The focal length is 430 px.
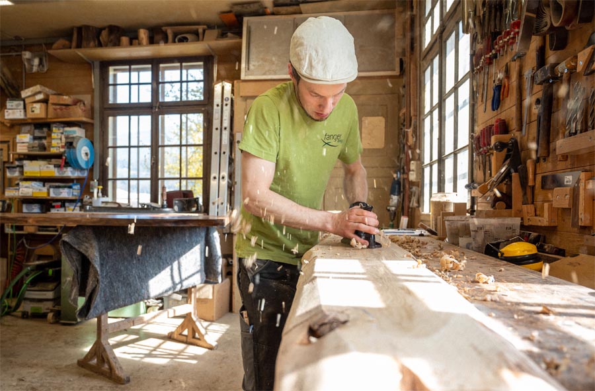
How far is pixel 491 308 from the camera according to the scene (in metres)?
0.74

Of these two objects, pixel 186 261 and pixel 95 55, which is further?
pixel 95 55

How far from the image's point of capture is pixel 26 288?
4.38 m

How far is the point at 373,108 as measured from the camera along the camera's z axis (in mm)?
4918

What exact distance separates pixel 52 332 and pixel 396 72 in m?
4.32

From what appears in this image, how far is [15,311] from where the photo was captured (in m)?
4.52

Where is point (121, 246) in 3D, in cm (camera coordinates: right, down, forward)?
(-120, 35, 294)

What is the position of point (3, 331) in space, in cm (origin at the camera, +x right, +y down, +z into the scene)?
(-271, 126, 396)

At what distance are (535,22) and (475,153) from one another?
2.95 ft

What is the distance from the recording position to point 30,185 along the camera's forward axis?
5812mm

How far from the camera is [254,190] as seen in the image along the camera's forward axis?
1416 mm

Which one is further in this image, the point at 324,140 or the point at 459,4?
the point at 459,4

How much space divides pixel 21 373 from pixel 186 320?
1.20m

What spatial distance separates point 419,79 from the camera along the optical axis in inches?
172

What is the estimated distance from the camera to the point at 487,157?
207cm

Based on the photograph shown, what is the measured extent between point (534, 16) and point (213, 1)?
14.2 ft

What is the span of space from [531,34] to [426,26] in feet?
9.23

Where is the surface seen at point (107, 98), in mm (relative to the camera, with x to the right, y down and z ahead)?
(-2661, -1351, 6012)

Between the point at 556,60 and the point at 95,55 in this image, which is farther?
the point at 95,55

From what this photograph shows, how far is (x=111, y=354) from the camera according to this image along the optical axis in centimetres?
298

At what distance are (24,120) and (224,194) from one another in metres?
3.26

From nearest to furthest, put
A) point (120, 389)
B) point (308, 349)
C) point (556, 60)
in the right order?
point (308, 349), point (556, 60), point (120, 389)

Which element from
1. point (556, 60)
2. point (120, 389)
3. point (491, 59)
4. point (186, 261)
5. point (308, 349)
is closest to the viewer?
point (308, 349)
